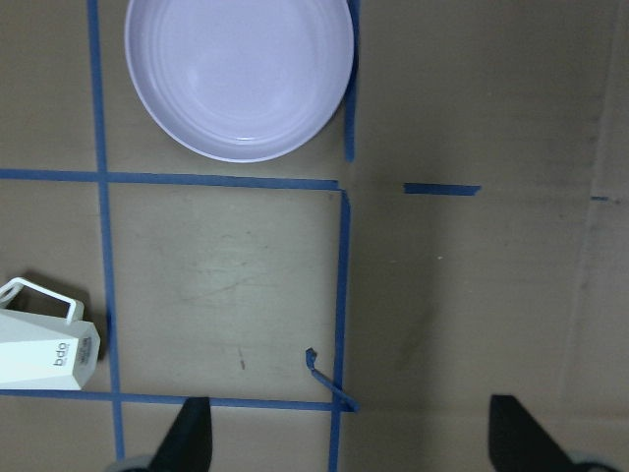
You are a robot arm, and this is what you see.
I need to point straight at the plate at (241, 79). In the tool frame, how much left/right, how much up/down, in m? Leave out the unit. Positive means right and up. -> [-0.083, 0.176]
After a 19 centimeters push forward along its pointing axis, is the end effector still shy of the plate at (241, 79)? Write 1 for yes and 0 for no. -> 1
